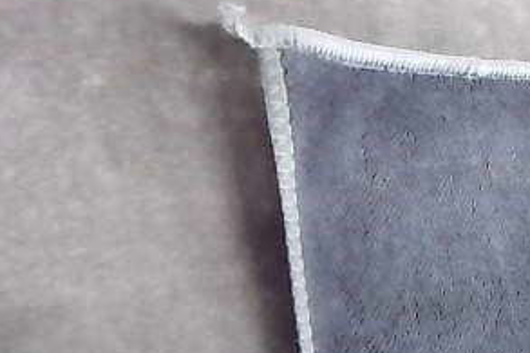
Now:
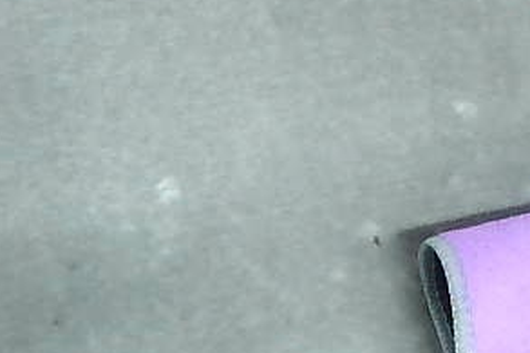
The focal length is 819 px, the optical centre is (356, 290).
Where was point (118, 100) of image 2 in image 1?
out of view
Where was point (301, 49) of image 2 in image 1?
[150, 205]
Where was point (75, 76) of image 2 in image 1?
out of view
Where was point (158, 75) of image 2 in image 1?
out of view
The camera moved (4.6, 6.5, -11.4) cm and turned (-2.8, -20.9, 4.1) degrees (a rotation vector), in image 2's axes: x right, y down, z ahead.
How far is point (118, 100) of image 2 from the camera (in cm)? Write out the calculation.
In image 1: out of view, so can't triangulate
Estimated depth ≈ 30.7 cm
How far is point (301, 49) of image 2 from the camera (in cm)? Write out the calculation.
In image 1: (150, 205)
Lens distortion: small
Without the rotation = (150, 205) rotated by (2.8, 20.9, -4.1) degrees = (446, 171)
Shift in x = 446 - 301 = 145 px
Pixels from centre = 446 - 356 = 90 px
Depth = (focal length · move right - pixels from centre · move ahead) / shift = (819 · 4.6 - 90 · (-11.4)) / 145 = (3767.4 - (-1026)) / 145 = 4793.4 / 145 = 33.1 cm
